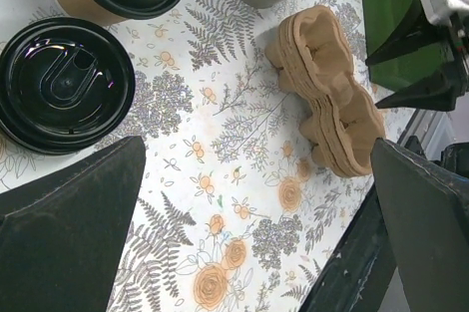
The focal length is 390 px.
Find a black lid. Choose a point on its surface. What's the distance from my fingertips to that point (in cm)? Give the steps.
Where the fingertips would meet: at (258, 146), depth ≈ 14.9 cm
Black lid: at (60, 86), depth ≈ 27.6 cm
Ahead = object depth - fingertip depth = 27.6 - 14.9 = 12.7 cm
Right of the fingertips ≈ -14.1 cm
Down from the fingertips ≈ -2.7 cm
Straight-line distance = sqrt(ahead^2 + right^2 + down^2) = sqrt(12.7^2 + (-14.1)^2 + (-2.7)^2) = 19.2 cm
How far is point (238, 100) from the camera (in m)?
0.45
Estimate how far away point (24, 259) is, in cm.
7.6
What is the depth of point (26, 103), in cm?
25.7
